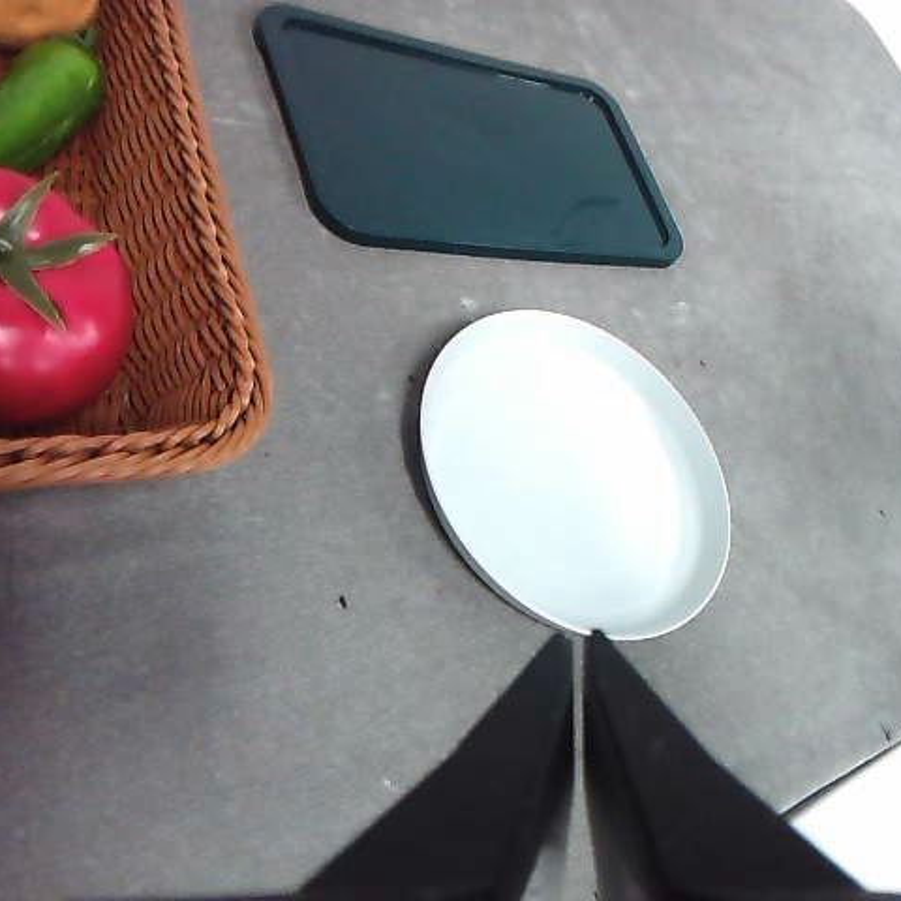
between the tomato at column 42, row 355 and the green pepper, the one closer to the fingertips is the tomato.
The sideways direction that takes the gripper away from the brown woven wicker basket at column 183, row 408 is right.
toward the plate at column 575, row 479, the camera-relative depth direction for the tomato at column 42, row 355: farther
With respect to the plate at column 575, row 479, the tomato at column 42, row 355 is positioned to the left in the frame.
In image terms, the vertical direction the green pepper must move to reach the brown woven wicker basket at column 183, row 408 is down.
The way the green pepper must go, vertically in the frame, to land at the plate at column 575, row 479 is down.
